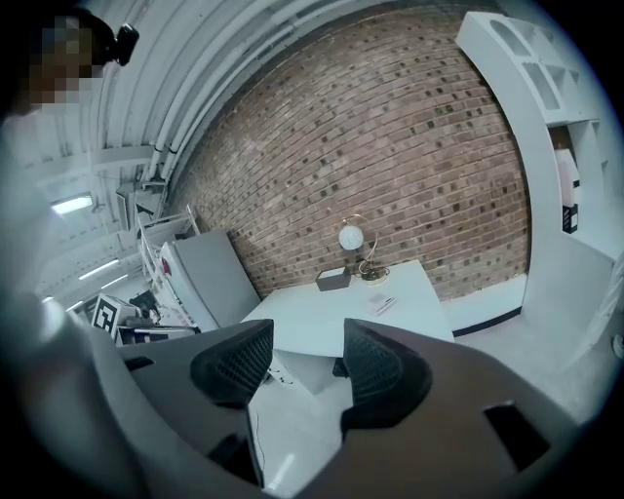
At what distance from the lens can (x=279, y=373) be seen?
855 millimetres

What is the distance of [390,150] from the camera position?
65.4cm

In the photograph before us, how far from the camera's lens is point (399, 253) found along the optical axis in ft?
2.686

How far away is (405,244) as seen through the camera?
2.583 feet

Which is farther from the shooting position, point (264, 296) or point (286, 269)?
point (264, 296)

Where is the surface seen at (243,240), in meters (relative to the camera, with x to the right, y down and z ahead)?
(-0.637, -0.063, 1.317)

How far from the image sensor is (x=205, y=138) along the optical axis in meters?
1.120

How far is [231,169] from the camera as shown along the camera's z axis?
43.50 inches

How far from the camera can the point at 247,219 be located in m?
1.216

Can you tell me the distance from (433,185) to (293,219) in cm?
89.1

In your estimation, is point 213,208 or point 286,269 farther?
point 213,208

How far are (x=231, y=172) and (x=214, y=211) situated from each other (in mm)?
486

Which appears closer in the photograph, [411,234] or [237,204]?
[411,234]

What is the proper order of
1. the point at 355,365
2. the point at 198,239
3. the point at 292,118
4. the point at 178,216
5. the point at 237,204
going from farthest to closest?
the point at 178,216, the point at 237,204, the point at 198,239, the point at 292,118, the point at 355,365

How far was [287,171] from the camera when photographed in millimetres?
928

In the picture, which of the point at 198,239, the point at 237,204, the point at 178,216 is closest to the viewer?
the point at 198,239

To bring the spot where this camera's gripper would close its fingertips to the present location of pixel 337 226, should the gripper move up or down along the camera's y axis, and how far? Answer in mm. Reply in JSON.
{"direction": "up", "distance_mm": 183}

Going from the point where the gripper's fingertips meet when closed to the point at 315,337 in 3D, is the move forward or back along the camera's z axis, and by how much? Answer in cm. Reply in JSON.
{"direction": "forward", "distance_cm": 47.4}

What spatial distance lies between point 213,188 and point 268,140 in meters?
0.803

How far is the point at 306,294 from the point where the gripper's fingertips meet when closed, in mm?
943

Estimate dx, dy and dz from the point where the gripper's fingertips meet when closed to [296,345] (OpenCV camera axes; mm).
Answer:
(-54, 381, 469)

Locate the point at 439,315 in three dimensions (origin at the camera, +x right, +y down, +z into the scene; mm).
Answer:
(448, 239, 389)

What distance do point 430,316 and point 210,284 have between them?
1.372 metres

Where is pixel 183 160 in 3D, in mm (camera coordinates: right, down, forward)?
(-1583, -1083, 1333)

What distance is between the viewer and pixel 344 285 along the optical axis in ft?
2.840

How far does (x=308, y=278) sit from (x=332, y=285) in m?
0.300

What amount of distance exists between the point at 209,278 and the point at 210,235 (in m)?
0.375
